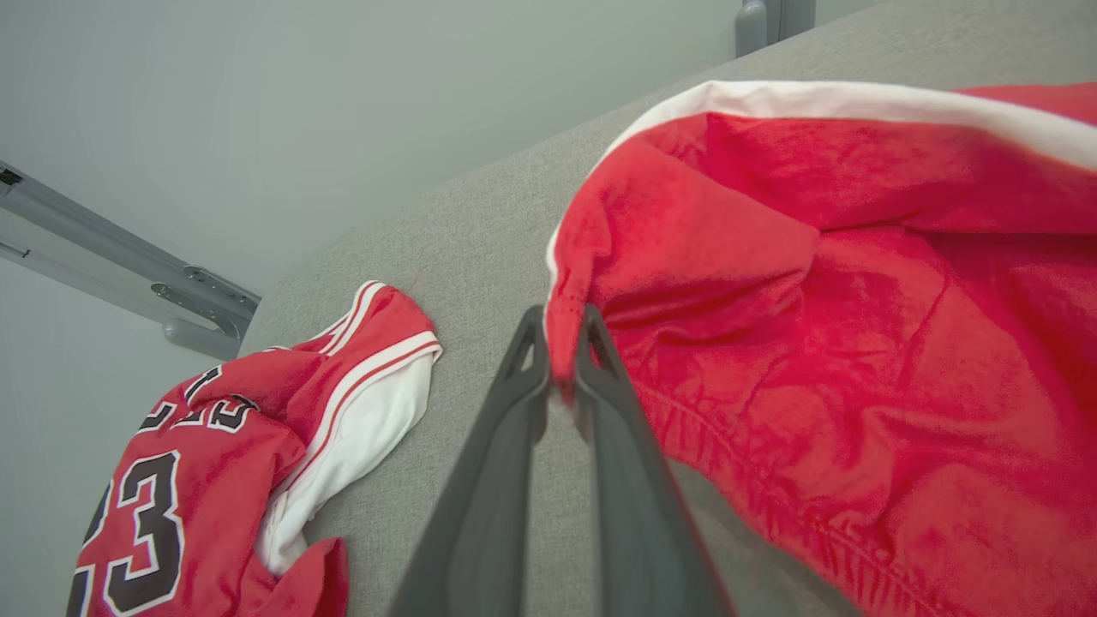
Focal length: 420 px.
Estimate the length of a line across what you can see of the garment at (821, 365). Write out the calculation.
Real size ≈ 16.3 cm
Endpoints: (821, 82), (821, 574)
Size in pixels = 574 - 82 = 492 px
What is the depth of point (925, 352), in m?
0.148
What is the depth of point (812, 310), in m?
0.168
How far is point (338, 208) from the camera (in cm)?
68.4
